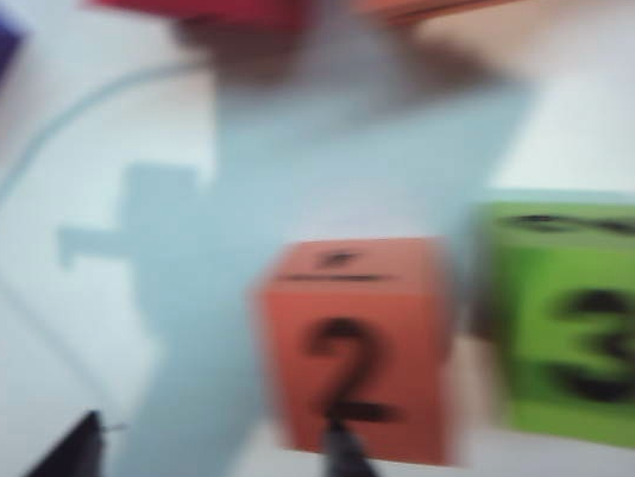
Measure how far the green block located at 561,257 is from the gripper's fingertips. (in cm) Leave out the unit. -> 9.0
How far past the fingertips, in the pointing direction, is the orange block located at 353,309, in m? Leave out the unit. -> 0.049
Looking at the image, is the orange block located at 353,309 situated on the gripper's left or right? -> right
